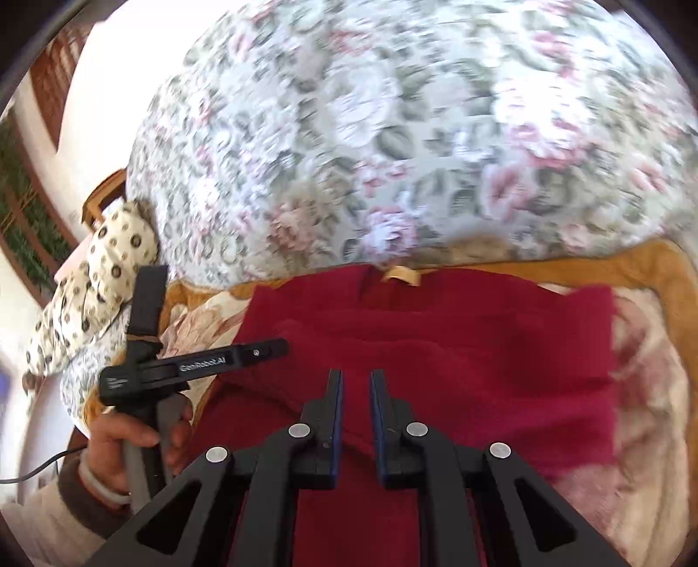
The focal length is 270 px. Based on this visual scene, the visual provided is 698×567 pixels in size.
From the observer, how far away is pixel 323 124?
30.3 cm

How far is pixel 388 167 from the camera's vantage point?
0.290 meters

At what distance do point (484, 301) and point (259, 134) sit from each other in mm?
407

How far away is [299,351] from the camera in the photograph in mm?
258

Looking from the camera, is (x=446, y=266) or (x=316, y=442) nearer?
(x=316, y=442)

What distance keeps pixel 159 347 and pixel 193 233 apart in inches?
18.26

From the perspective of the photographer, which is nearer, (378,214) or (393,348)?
(393,348)

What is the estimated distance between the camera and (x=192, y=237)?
0.529 metres

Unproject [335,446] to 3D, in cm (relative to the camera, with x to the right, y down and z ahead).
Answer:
(-0.5, 4.2, 7.5)

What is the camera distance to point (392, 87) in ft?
0.795

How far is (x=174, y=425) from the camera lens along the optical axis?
0.545ft

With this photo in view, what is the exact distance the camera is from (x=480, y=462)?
0.065 metres

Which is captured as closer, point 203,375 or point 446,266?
point 203,375

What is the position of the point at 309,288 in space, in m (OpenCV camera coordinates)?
(-0.058, -0.028, 0.371)

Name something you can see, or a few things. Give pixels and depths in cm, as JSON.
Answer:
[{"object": "floral cushion", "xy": [393, 131], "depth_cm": 27.0}]

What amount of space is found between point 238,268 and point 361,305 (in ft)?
1.012

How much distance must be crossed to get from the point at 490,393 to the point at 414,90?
327mm

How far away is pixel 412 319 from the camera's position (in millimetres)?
256
